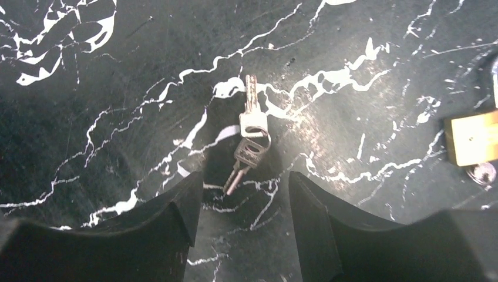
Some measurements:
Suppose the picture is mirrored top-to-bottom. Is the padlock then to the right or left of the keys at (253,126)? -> right
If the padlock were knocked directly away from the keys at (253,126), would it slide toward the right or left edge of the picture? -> right
